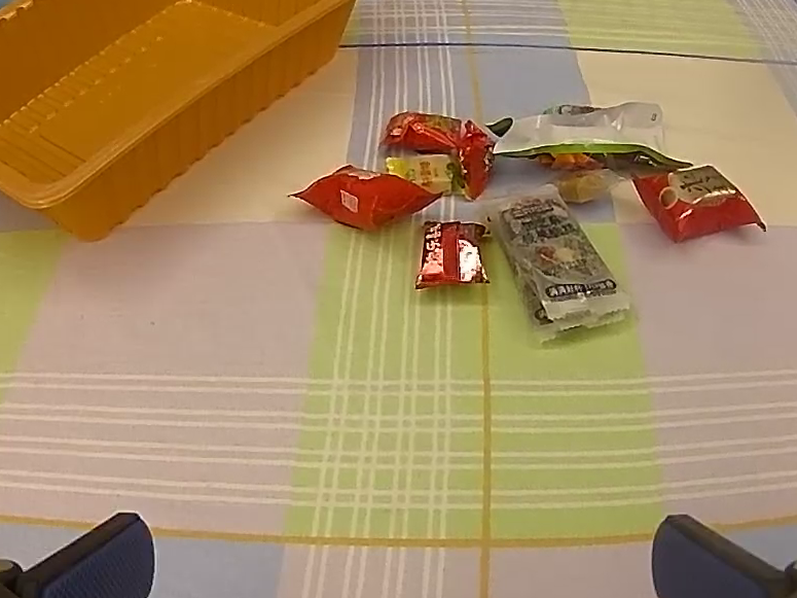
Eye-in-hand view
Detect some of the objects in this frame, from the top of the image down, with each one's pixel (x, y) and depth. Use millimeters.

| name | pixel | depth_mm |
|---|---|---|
| clear snack packet | [627, 137] | 406 |
| red snack packet | [472, 145] | 400 |
| clear snack packet | [576, 187] | 390 |
| red snack packet | [352, 196] | 373 |
| red snack packet | [693, 202] | 363 |
| red snack packet | [450, 254] | 361 |
| clear snack packet | [563, 282] | 342 |

